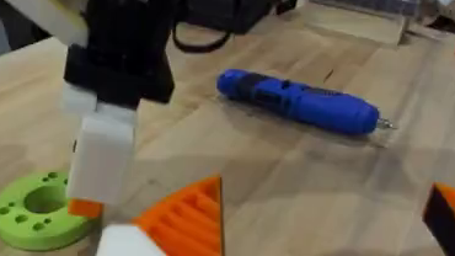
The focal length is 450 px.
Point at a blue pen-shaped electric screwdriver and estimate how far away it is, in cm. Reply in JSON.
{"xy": [325, 108], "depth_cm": 52.8}
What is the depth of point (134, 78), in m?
0.28
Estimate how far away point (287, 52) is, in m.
0.74
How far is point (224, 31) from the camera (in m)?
0.80
